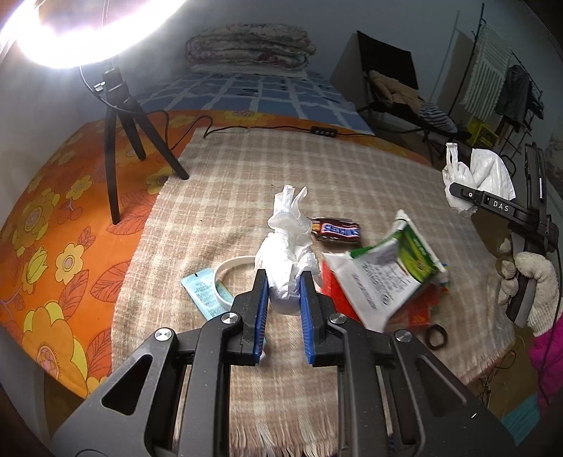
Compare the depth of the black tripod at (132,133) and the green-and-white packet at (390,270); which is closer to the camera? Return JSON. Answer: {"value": "green-and-white packet"}
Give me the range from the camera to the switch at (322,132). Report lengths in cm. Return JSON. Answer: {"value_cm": 47.8}
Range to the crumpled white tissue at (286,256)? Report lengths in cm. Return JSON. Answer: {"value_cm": 12.2}
